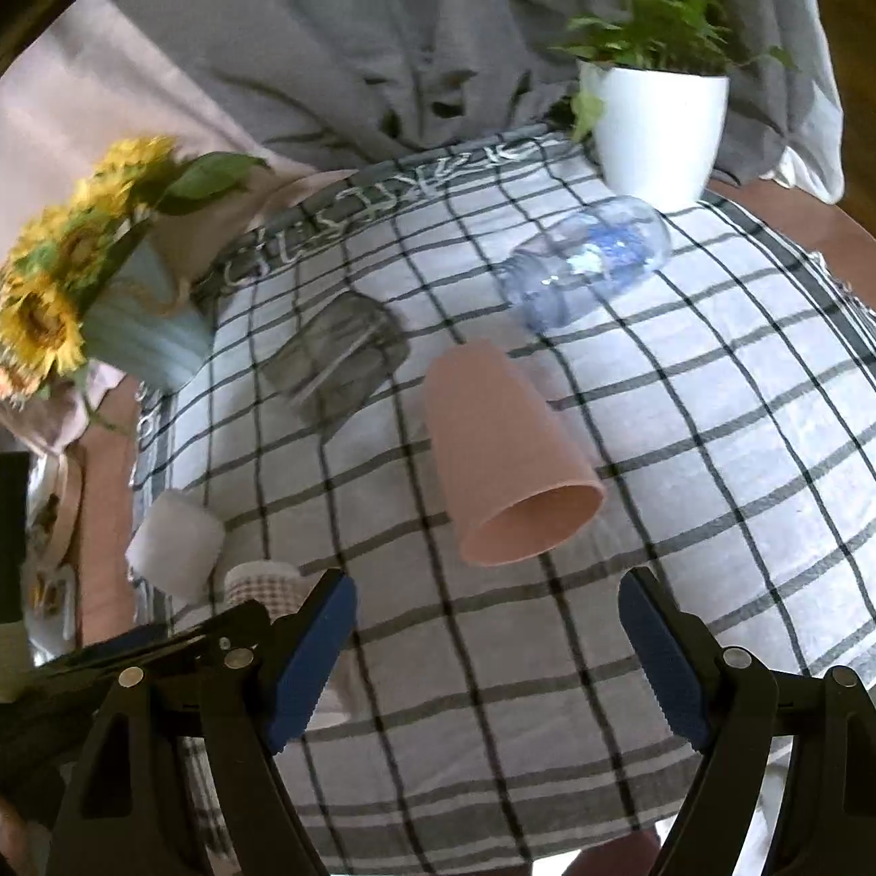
Trimming the image from the bottom edge upward, which of the white planter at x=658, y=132 or the pink cup stays visible longer? Answer: the white planter
After a horizontal flip of the picture, which one should I tell a viewer is the rightmost, the white planter or the pink cup? Answer: the pink cup
Is it true that the white planter is closer to the camera than the pink cup? Answer: no
To tow the white planter farther from the pink cup, which way should the robot drag it, right or left? Answer: right
With image rows numbered from the top starting at zero, is the row number of the white planter larger than that of the pink cup? Answer: no
If the gripper always grabs whichever remaining object is closest to the camera, would it grab the white planter earlier than the pink cup? Answer: no
